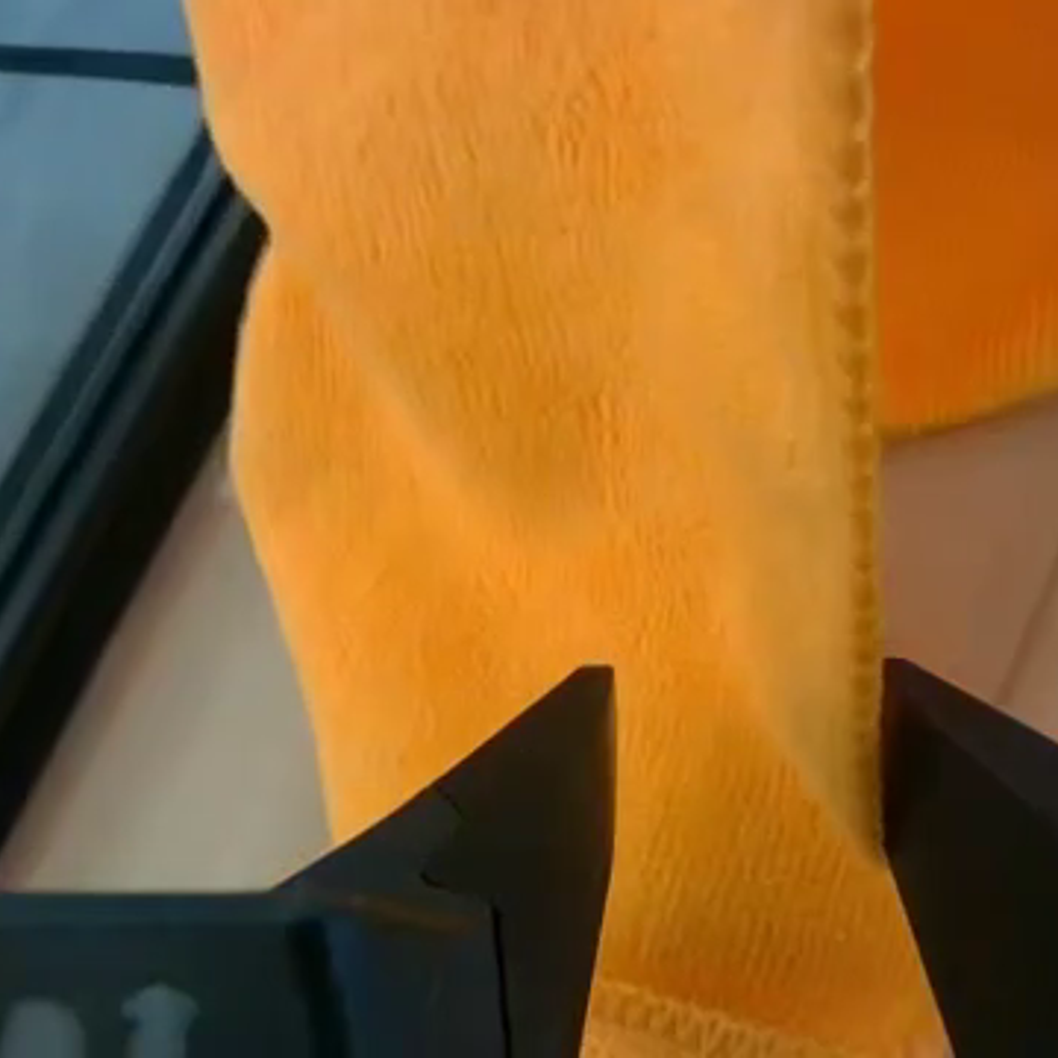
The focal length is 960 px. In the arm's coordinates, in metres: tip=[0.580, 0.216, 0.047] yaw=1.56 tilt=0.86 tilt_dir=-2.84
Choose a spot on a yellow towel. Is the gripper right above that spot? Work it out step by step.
Yellow towel: at (556, 439)
Where the gripper would land: (772, 744)
Offset right in the picture ≈ -0.026 m
Offset up in the picture ≈ 0.044 m
Picture right, in the arm's axes = (cos(yaw), sin(yaw)) = (cos(1.56), sin(1.56)) = (0.011, 1.000)
Picture up, in the arm's axes = (-sin(yaw), cos(yaw)) = (-1.000, 0.011)
Move = offset right × picture right + offset up × picture up = -0.026 × (0.011, 1.000) + 0.044 × (-1.000, 0.011) = (-0.044, -0.026) m
Target = tip + move = (0.580, 0.216) + (-0.044, -0.026) = (0.536, 0.190) m
Distance to move = √((-0.044)² + (-0.026)²) = 0.051 m
Lined up (within 0.02 m)? 0.051 ≥ 0.02, so no
